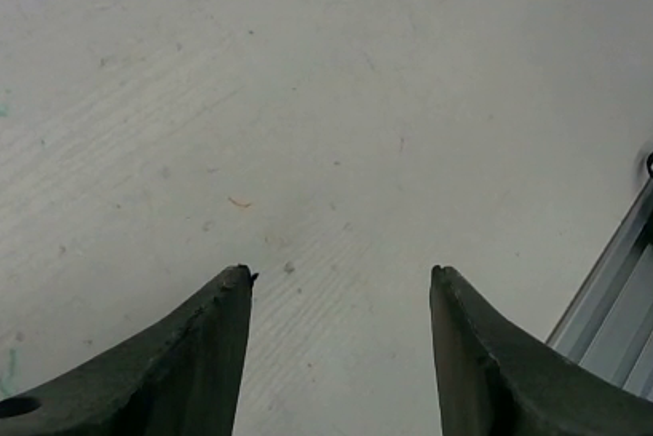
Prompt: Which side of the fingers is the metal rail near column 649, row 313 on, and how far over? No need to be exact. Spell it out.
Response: Sixteen centimetres right.

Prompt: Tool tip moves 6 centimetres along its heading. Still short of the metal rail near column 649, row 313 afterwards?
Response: Yes.

